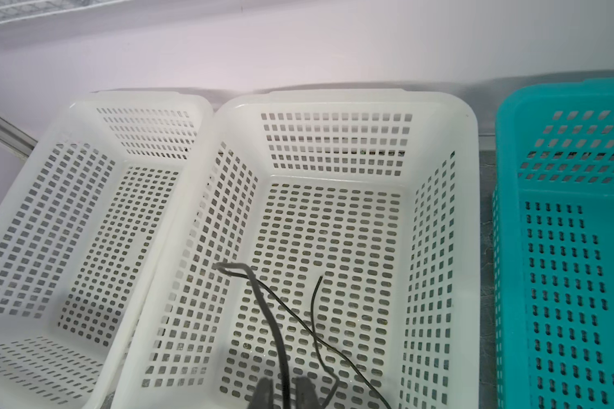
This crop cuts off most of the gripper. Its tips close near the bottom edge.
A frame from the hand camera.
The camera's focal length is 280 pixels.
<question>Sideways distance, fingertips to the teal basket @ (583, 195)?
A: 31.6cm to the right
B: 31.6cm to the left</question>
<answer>A</answer>
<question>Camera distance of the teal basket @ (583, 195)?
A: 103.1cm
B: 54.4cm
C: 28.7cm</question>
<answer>C</answer>
